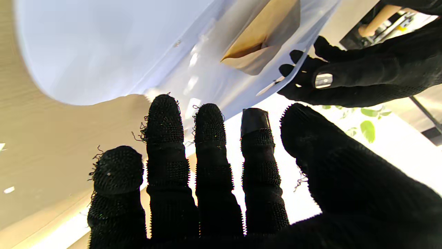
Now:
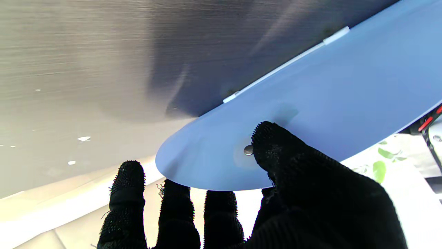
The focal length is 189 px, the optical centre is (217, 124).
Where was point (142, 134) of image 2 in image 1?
[83, 136]
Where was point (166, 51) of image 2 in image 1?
out of view
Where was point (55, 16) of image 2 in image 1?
out of view
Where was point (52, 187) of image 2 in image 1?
[12, 233]
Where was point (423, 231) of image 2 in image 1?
[429, 179]
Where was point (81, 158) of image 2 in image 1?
[20, 183]
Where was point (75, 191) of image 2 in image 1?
[41, 231]
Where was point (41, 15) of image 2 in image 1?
out of view
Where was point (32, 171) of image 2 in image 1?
out of view
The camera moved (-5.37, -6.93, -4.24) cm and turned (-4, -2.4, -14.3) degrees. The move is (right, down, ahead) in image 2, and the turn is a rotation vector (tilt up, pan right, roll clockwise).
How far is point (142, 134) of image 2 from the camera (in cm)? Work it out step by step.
Same point in image 1: (83, 136)
Lens distortion: small
Corrected for the turn = (83, 136) rotated by (4, 2.4, 14.3) degrees = (97, 91)
Disparity in x = 97 - 142 = -45 px
Pixels from centre = 97 - 217 = -120 px
Depth = (focal length * move right - pixels from centre * move ahead) / disparity = (189 * (-5.37) - (-120) * (-4.24)) / (-45) = (-1014.93 - 508.8) / (-45) = -1523.73 / (-45) = 33.9 cm
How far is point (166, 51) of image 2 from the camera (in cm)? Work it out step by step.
Same point in image 1: out of view, so can't triangulate
Depth: about 14.9 cm
